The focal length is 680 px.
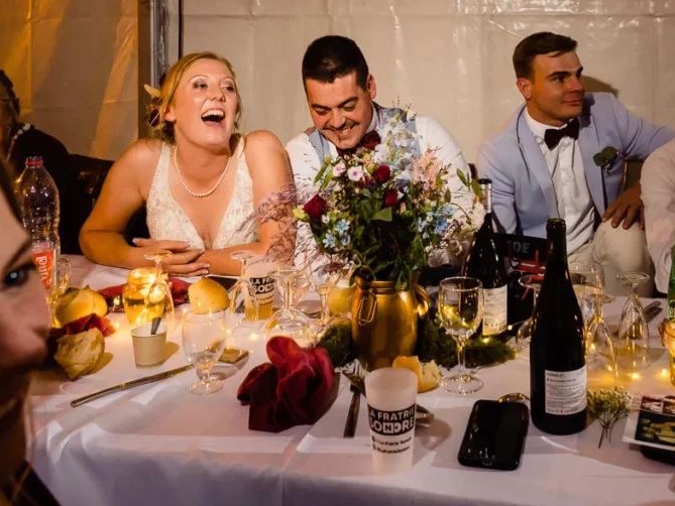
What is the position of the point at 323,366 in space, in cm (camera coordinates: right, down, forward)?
(-3, 21, 125)

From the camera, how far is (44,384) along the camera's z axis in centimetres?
138

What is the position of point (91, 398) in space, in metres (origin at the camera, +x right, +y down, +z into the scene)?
(-0.46, 0.27, 1.29)

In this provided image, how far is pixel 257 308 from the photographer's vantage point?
1.71m

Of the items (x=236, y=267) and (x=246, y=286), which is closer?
(x=246, y=286)

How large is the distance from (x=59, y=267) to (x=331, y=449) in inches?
40.3

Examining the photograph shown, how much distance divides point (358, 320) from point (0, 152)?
94 cm

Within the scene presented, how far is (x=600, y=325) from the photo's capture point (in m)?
1.39

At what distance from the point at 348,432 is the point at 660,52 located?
8.36 feet

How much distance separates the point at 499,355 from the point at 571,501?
50cm

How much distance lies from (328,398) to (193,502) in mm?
309

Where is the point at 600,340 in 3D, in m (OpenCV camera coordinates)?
(0.55, 0.18, 1.40)

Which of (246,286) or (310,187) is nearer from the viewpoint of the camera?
(246,286)

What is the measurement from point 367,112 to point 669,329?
1920 mm

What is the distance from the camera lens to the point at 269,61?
10.9 ft

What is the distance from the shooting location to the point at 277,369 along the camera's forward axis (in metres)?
1.23

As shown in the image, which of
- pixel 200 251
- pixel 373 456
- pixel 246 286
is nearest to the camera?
pixel 373 456

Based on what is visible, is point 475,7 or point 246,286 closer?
point 246,286

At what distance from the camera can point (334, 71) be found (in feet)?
9.33

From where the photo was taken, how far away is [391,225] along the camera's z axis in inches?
51.1

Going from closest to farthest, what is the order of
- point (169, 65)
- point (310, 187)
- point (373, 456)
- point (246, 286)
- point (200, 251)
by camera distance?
point (373, 456), point (246, 286), point (200, 251), point (310, 187), point (169, 65)

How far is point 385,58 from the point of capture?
10.6ft

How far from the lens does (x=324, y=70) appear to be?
9.36 feet
